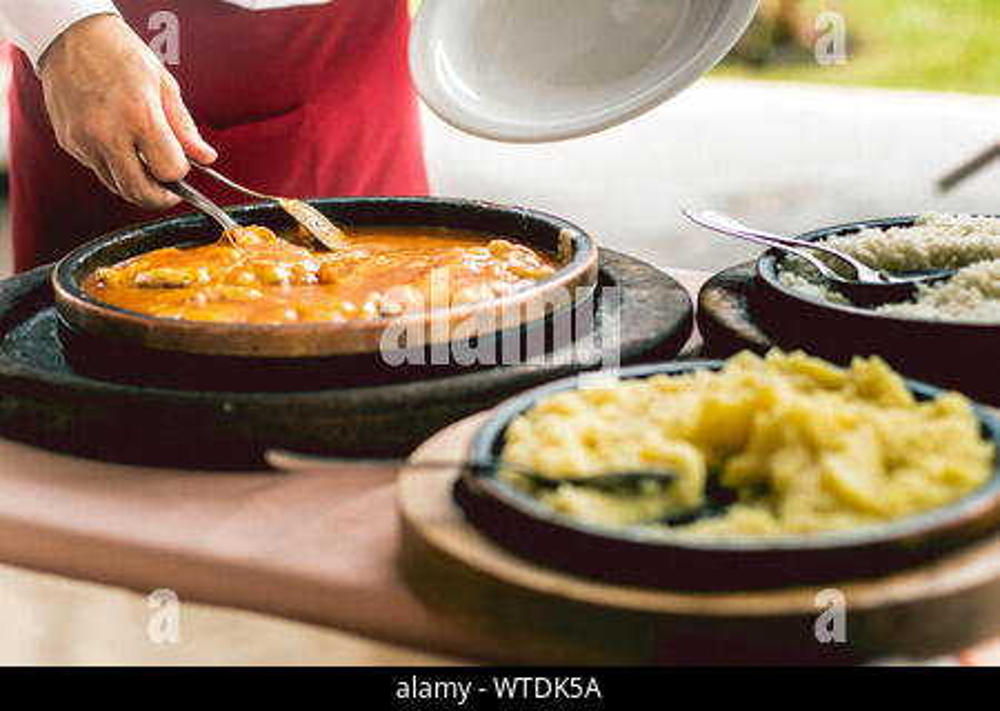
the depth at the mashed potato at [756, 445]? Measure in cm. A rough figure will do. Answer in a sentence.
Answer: Relative to the camera, the mashed potato at [756, 445] sits at a depth of 98 centimetres.
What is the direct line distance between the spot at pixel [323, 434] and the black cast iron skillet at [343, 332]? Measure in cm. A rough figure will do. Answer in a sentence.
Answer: The black cast iron skillet at [343, 332] lies at a distance from the spot at pixel [323, 434] of about 6 centimetres.
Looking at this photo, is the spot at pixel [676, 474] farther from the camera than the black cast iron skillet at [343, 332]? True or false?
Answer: False.
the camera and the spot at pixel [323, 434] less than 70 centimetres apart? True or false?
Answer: False.
